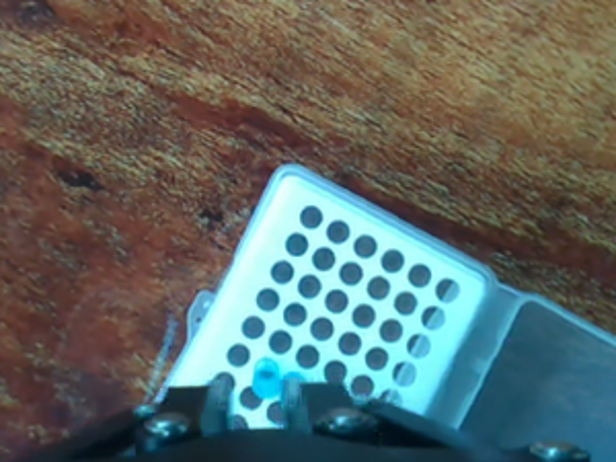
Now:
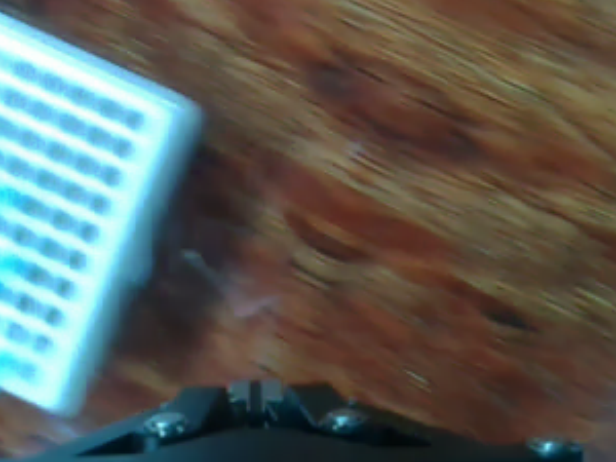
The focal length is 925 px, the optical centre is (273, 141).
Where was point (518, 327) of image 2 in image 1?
[91, 189]
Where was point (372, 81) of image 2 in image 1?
out of view
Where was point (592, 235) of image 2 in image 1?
[163, 95]
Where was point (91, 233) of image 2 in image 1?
out of view
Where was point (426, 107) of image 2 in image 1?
out of view
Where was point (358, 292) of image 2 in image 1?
out of view
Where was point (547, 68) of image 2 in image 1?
out of view
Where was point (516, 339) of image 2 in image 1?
[89, 201]
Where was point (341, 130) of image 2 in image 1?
out of view
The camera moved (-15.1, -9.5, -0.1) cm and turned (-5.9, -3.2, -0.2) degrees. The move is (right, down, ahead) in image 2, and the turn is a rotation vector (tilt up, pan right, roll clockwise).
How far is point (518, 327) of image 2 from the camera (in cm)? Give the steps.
In image 1: (91, 189)
Lens distortion: small
Without the rotation = (91, 189) rotated by (5.9, 3.2, 0.2) degrees = (144, 93)
Disparity in x = 144 − 518 = -374 px
Pixels from centre = 144 − 273 = -129 px
Depth = (focal length × move right − pixels from centre × move ahead) ÷ disparity = (925 × (-15.1) − (-129) × (-0.1)) ÷ (-374) = (-13967.5 − 12.9) ÷ (-374) = -13980.4 ÷ (-374) = 37.4 cm
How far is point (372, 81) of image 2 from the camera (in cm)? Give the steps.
In image 1: out of view, so can't triangulate
Depth by eye ≈ 37.4 cm
